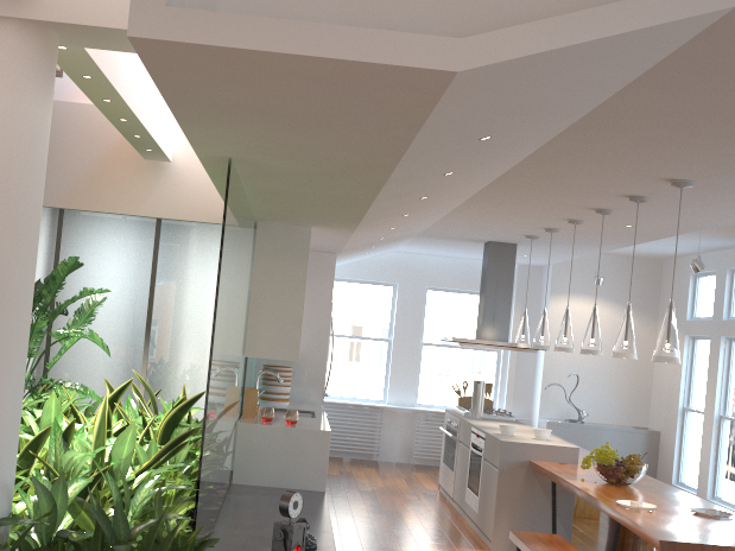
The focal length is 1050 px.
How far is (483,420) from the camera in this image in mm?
9639

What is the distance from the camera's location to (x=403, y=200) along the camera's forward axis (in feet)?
20.2

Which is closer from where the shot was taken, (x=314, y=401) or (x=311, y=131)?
(x=311, y=131)

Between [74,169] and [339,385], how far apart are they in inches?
216

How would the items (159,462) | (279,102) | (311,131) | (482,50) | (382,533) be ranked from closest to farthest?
1. (482,50)
2. (279,102)
3. (311,131)
4. (159,462)
5. (382,533)

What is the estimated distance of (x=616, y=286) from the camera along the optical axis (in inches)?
488

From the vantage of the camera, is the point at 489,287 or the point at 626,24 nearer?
the point at 626,24

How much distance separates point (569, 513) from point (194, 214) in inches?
144

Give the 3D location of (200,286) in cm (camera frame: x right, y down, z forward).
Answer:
(-131, 9, 820)

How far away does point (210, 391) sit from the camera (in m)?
4.74

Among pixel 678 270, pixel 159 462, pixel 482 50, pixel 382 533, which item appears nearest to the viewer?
pixel 482 50

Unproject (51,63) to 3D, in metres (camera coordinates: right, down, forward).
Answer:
(-1.20, -0.80, 4.00)

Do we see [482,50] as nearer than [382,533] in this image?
Yes

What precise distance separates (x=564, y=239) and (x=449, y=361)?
3.84 meters

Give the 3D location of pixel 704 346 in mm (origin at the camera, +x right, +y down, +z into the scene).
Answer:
(3583, 753, 11239)

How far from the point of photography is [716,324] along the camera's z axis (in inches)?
421

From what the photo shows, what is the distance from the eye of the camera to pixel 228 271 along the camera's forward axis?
17.0 feet

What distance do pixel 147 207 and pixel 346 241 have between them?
1.63m

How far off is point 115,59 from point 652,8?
3405 millimetres

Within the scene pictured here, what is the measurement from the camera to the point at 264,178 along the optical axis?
5.29 metres

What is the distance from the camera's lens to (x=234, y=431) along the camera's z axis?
24.1ft

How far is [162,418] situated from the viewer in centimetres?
737

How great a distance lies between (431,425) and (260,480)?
5.34 meters
